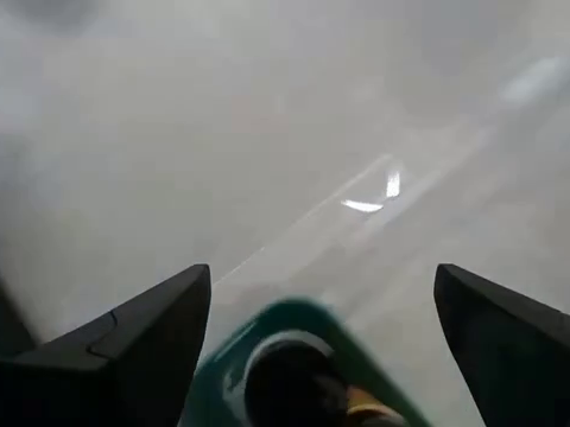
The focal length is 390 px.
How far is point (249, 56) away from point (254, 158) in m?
0.088

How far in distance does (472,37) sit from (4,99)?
387 mm

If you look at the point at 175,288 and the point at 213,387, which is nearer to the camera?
the point at 175,288

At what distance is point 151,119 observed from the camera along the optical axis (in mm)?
301

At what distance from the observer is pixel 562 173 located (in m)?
0.309

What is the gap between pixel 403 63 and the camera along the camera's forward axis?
12.66 inches

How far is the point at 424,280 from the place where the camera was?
28.6 cm

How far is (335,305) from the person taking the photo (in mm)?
280

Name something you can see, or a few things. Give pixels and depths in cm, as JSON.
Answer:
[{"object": "dark lid", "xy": [287, 370], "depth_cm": 17.5}]

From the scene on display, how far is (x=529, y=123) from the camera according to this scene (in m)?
0.316

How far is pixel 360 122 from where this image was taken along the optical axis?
0.309 meters

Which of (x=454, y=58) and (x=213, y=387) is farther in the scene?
(x=454, y=58)

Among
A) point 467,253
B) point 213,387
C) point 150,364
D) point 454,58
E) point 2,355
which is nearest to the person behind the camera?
point 150,364

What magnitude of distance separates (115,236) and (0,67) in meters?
0.168

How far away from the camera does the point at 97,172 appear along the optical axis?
291 millimetres

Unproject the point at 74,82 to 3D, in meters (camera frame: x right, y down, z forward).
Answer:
(-0.166, -0.103, 0.305)

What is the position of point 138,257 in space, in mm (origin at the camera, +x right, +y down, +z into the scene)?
(-106, 32, 280)

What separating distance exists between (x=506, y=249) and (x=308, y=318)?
0.177 m
